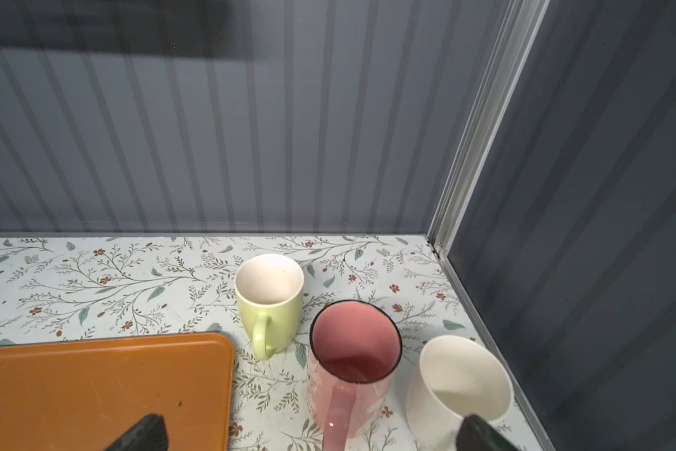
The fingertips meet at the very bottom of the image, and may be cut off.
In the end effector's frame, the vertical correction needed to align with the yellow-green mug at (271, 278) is 0.11 meters down.
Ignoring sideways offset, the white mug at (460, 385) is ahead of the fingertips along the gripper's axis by 0.18 meters.
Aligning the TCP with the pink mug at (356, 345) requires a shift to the right.
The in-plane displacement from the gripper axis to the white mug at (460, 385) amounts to 0.16 meters right and 0.17 meters down.
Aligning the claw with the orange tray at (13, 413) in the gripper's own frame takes 0.33 meters left and 0.19 meters down.
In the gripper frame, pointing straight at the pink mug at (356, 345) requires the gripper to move down.
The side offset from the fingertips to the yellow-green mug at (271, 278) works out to 0.06 meters left.
